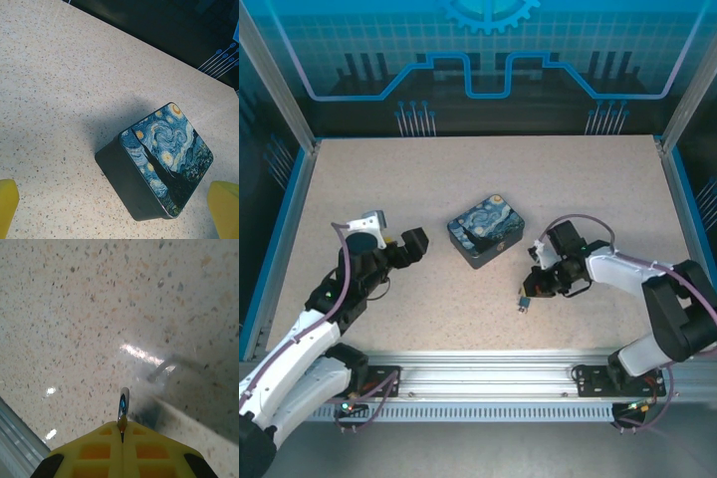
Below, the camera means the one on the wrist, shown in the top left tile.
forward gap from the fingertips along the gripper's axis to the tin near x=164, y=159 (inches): 6.1
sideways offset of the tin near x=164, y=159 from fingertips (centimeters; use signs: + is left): -7.5
